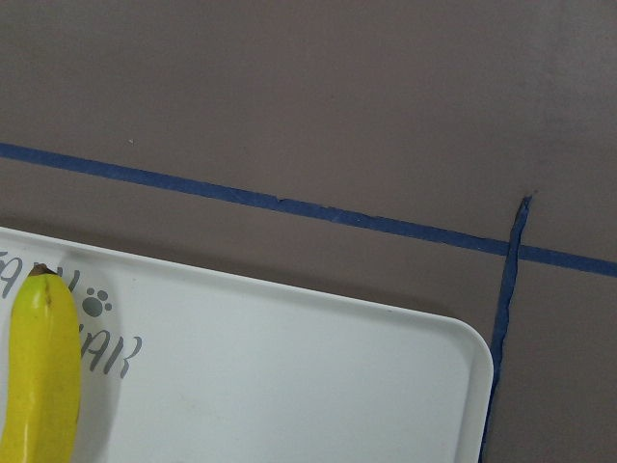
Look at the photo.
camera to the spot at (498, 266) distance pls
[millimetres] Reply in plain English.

The camera is separated from the spot at (498, 266) by 309 mm.

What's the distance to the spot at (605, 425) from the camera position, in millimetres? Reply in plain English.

The camera depth at the spot at (605, 425) is 305 mm.

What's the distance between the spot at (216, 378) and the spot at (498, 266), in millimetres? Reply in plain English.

A string stretched from the spot at (216, 378) to the spot at (498, 266) would measure 208 mm.

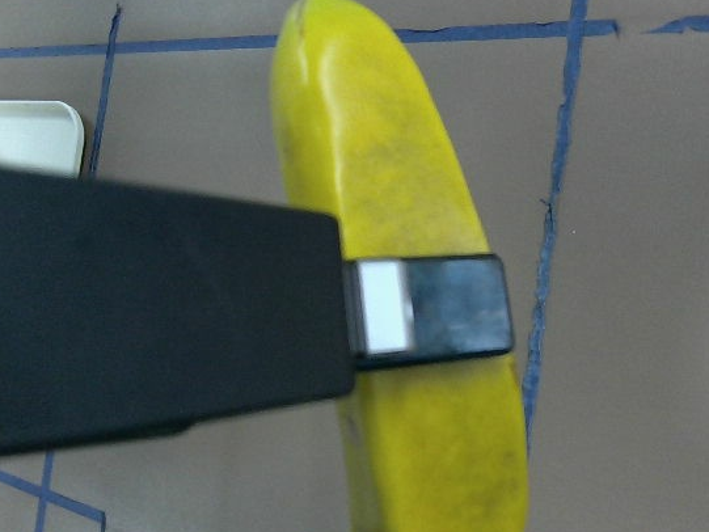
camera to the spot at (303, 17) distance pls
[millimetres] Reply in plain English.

The camera is separated from the spot at (303, 17) by 123 mm.

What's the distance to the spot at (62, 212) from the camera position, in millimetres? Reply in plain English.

The camera depth at the spot at (62, 212) is 73 mm.

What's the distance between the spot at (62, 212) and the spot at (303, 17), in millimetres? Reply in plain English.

A string stretched from the spot at (62, 212) to the spot at (303, 17) would measure 71 mm.

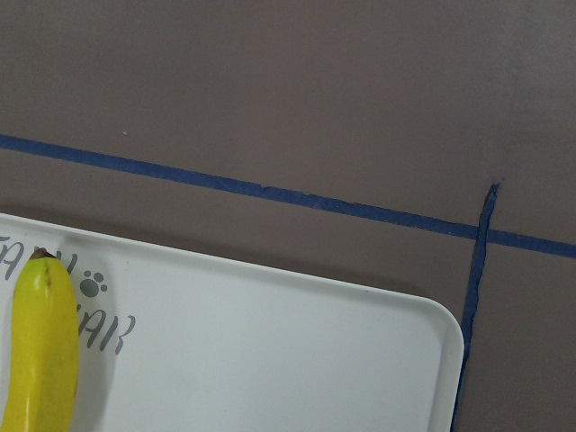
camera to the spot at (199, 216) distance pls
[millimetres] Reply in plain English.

The camera is separated from the spot at (199, 216) by 310 mm.

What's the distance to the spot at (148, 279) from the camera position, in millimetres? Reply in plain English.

The camera depth at the spot at (148, 279) is 306 mm.

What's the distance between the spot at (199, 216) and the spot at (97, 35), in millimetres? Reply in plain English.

A string stretched from the spot at (199, 216) to the spot at (97, 35) would measure 158 mm.

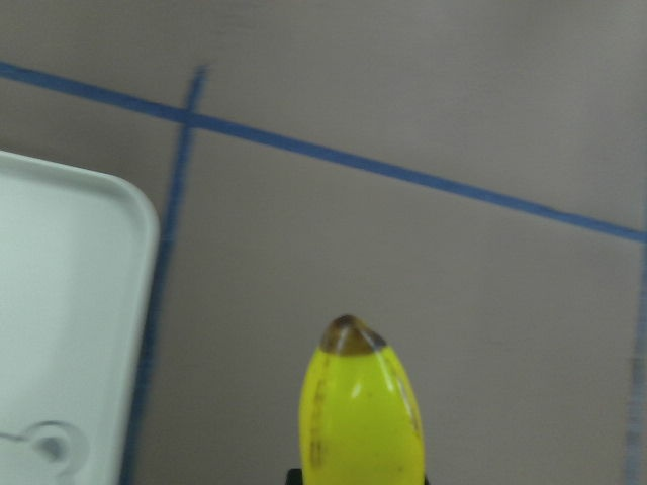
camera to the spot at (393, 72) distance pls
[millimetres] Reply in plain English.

The camera is separated from the spot at (393, 72) by 373 mm.

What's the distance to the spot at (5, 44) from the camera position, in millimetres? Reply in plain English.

The camera depth at the spot at (5, 44) is 294 mm.

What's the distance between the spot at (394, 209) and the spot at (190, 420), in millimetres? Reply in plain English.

A string stretched from the spot at (394, 209) to the spot at (190, 420) would measure 212 mm.

